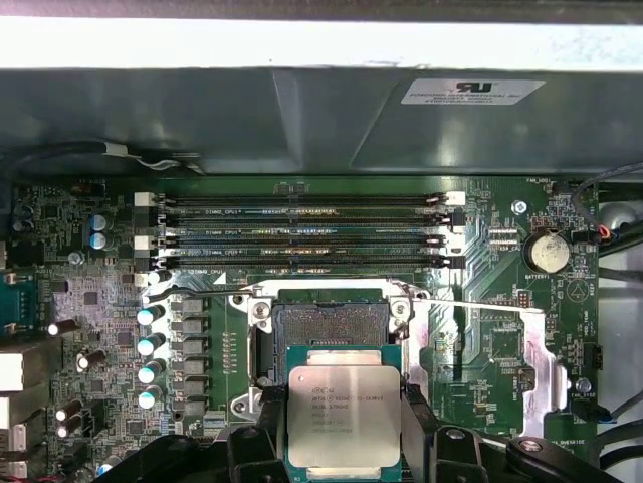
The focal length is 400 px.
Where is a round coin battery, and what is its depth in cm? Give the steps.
Pixel: (550, 253)
Endpoints: (521, 251), (570, 251)
Span in pixels = 570 - 521 = 49 px
True span ≈ 2.4 cm
Depth = focal length × true span / span in pixels = 400 × 2.4 / 49 = 19.6 cm
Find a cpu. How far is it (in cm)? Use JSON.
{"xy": [344, 415], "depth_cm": 14.9}
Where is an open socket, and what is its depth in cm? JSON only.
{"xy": [332, 322], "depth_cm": 20.2}
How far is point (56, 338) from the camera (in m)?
0.197
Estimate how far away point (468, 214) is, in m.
0.207
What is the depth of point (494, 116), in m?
0.113
